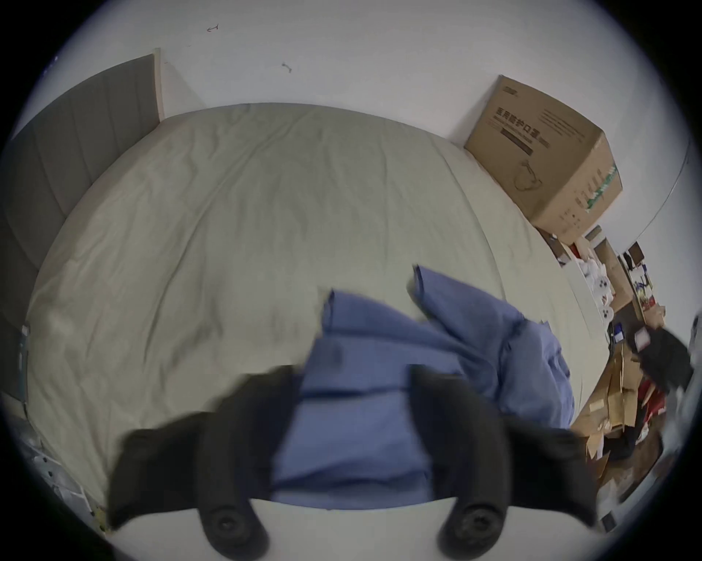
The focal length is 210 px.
Looking through the camera, the spot at (200, 287) is about 192 mm away.
The camera depth at the spot at (335, 272) is 243 mm.
Going straight from the spot at (335, 272) to the spot at (200, 287) covers 157 mm.
Out of the spot at (421, 170) and the spot at (230, 192), the one further from the camera is the spot at (421, 170).
